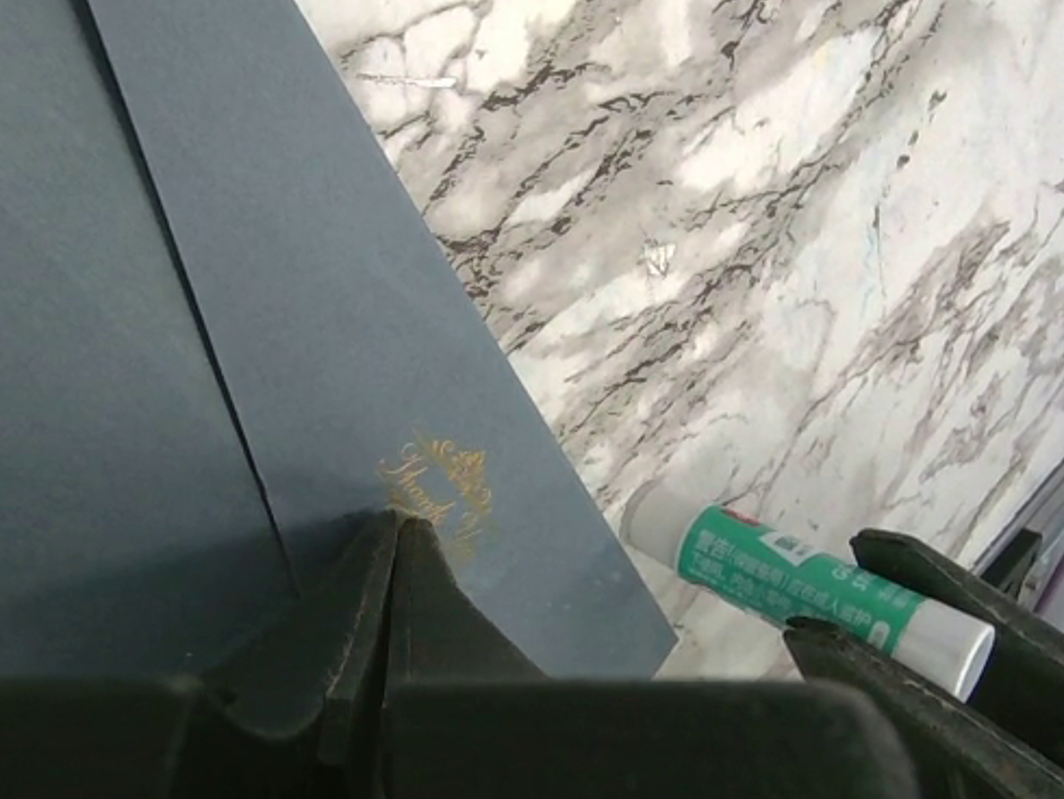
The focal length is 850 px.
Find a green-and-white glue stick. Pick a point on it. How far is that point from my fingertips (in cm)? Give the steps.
Where the fingertips would meet: pixel (398, 537), depth ≈ 14.9 cm
Green-and-white glue stick: pixel (722, 550), depth ≈ 18.6 cm
Forward = object depth - fingertip depth = 18.6 - 14.9 = 3.7 cm
Right of the fingertips ≈ 6.9 cm
Down from the fingertips ≈ 0.8 cm
Total distance = √(forward² + right² + down²) = √(3.7² + 6.9² + 0.8²) = 7.9 cm
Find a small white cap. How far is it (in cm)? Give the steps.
Location: (943, 645)
Edges: (905, 628), (983, 666)
Span in pixels = √((983 - 905)² + (666 - 628)²) = 87 px
Real span ≈ 1.6 cm
Depth = focal length · real span / span in pixels = 850 · 1.6 / 87 = 15.6 cm
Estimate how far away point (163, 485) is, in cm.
12.0
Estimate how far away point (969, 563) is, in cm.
44.4
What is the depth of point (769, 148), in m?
0.19
